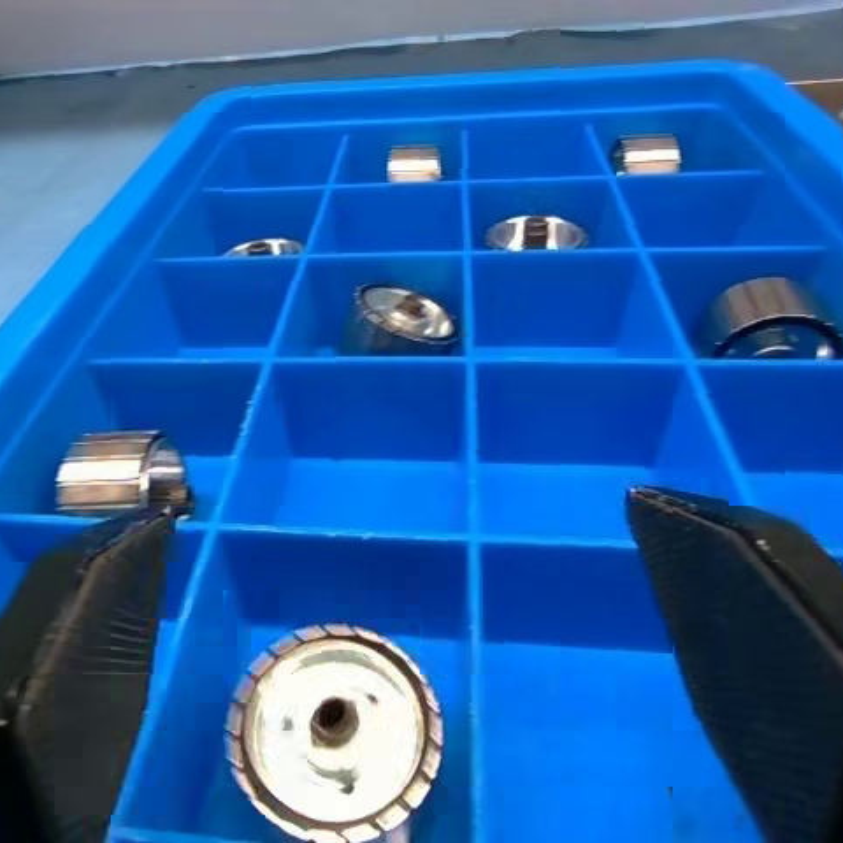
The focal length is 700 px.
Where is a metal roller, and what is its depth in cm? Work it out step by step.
Location: (332, 720)
Edge pixels: (227, 734), (441, 734)
Span in pixels = 441 - 227 = 214 px
Physical span ≈ 3.6 cm
Depth = focal length * physical span / span in pixels = 700 * 3.6 / 214 = 11.8 cm
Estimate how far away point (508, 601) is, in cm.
14.0
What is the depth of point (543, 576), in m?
0.13
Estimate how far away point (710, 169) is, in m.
0.26
